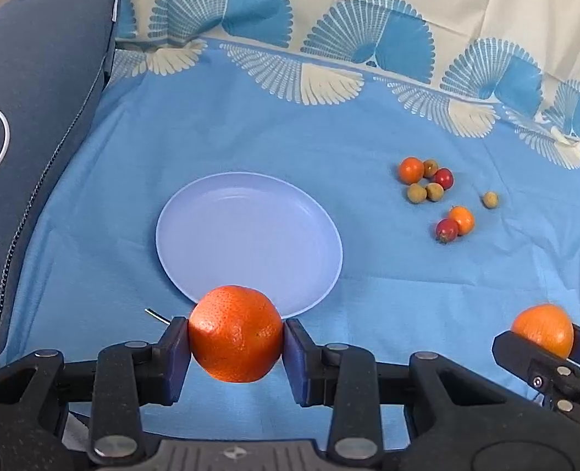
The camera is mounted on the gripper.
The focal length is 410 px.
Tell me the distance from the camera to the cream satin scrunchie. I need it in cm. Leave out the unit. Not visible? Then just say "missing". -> missing
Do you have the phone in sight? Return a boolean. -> False
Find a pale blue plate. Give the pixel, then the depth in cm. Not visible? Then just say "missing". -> <245, 230>, 43.3 cm
